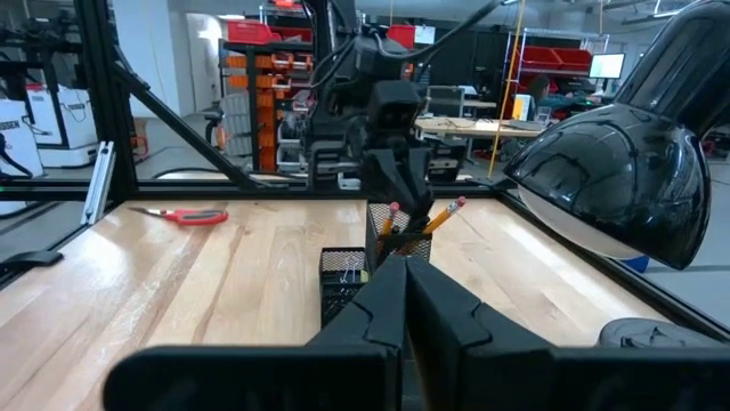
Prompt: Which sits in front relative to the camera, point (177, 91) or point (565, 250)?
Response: Point (565, 250).

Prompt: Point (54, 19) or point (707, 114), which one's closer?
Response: Point (707, 114).

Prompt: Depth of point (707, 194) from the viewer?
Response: 8.6 inches.

